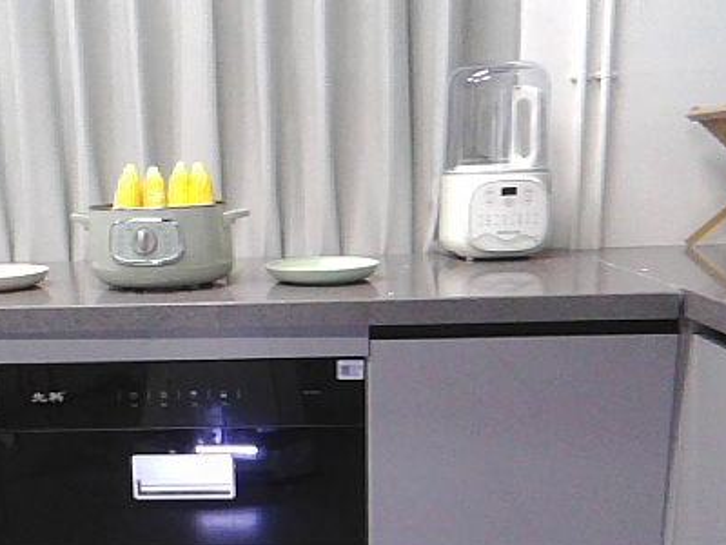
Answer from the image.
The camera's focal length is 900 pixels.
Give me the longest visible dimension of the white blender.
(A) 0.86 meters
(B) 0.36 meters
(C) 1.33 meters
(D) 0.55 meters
B

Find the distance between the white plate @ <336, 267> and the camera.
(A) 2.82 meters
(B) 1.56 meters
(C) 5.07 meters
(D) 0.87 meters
B

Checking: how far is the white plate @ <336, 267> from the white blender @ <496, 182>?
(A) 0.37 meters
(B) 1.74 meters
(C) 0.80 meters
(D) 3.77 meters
A

